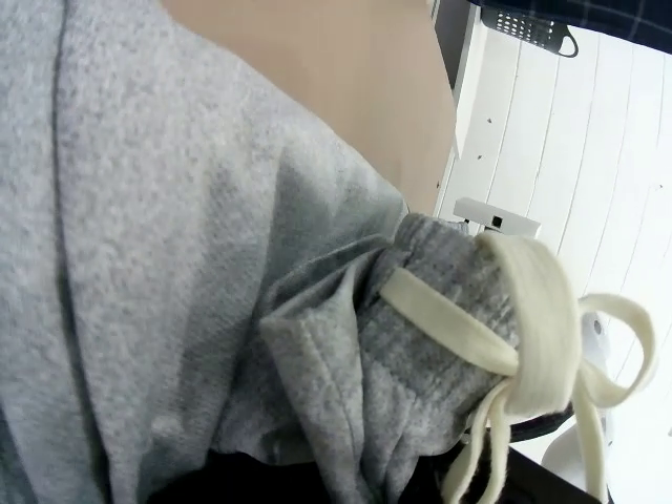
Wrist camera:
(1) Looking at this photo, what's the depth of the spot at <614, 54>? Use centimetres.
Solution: 114.9
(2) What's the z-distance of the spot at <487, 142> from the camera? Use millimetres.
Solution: 1416
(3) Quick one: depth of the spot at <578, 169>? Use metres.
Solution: 1.336
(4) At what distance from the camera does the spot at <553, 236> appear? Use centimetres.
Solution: 142.2
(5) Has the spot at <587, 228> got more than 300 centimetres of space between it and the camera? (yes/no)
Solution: No.
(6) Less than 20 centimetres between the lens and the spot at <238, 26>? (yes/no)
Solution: Yes.
